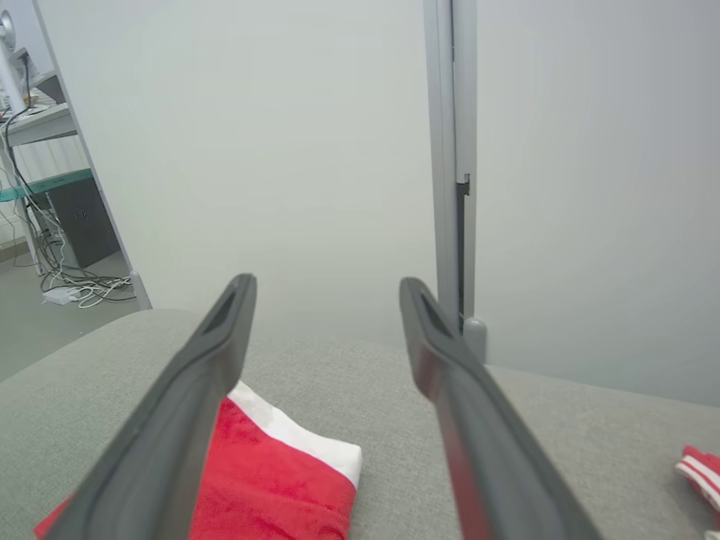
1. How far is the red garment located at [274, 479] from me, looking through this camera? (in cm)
23.2 cm.
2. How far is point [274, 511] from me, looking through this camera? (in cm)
21.4 cm.
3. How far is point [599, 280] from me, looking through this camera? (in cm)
58.6 cm.
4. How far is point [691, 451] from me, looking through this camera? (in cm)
25.7 cm.
